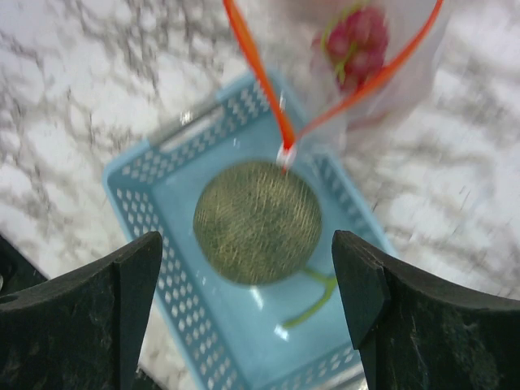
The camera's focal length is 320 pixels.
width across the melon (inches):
4.2
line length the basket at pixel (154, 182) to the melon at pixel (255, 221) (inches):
7.4
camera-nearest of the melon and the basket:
melon
